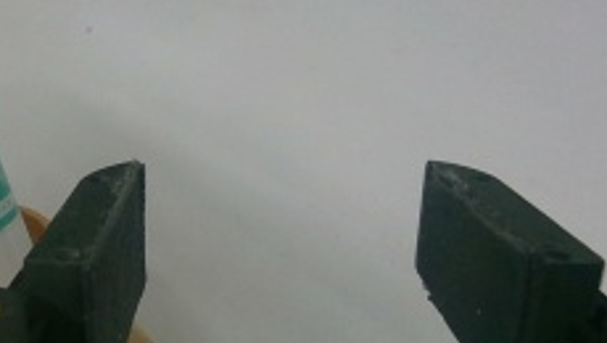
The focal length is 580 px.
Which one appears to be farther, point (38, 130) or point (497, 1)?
point (497, 1)

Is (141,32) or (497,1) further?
(141,32)

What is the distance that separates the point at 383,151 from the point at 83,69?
19.7cm

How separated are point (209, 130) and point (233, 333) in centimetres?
11.5

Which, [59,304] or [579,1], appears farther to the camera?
[579,1]

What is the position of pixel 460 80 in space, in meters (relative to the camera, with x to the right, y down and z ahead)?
(0.076, -0.045, 0.296)

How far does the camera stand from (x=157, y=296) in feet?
0.75

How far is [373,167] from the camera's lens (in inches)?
10.37

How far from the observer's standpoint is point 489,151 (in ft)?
0.86

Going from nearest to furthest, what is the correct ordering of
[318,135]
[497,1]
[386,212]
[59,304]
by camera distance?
[59,304], [386,212], [318,135], [497,1]

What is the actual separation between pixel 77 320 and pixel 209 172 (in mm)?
208

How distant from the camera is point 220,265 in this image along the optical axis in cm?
23.5

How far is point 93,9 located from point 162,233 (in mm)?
222

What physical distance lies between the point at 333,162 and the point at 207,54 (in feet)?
0.39

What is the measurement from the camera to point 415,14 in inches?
13.35

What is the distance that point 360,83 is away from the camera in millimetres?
304

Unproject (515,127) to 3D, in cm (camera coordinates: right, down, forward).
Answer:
(9.4, -2.0, 27.1)

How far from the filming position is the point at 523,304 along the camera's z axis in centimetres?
6.6

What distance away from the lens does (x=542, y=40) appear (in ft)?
1.01

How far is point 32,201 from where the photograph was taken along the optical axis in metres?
0.27

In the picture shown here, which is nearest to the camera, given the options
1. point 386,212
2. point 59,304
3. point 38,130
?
point 59,304

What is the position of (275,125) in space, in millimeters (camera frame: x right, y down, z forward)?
(-15, -23, 289)

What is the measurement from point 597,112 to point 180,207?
0.627 ft
